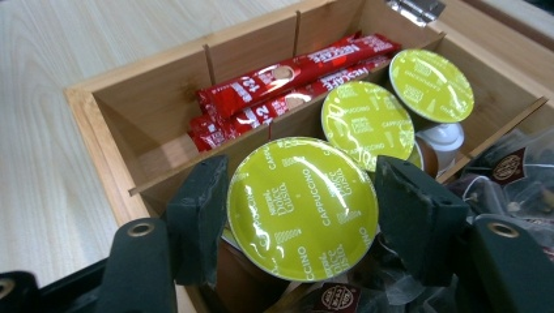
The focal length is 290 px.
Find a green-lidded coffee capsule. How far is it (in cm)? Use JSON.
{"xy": [301, 192], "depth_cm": 8.5}
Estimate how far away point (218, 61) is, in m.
0.183
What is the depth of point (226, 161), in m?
0.093
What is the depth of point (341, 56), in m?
0.196
